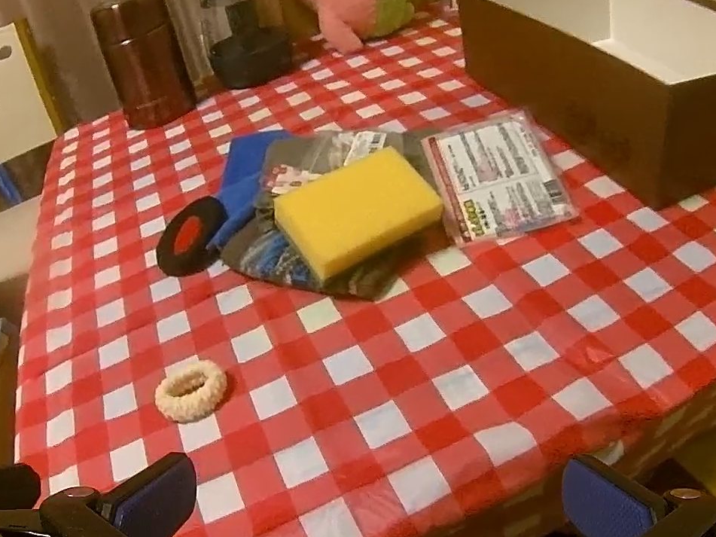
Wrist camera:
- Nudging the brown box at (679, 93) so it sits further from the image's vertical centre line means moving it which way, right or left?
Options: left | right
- right
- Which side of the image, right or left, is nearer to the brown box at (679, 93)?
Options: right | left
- right
